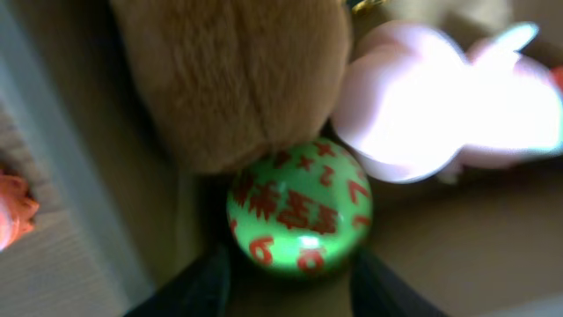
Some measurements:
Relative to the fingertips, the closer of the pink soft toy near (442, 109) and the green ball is the green ball.
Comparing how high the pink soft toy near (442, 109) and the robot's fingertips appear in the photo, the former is higher.
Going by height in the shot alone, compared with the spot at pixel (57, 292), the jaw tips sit higher.
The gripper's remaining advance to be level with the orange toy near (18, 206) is 0.06 m.
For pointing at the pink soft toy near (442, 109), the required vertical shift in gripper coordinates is up.
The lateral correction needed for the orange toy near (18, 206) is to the left.
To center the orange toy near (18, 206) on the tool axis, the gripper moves 0.15 m to the left and 0.02 m down.
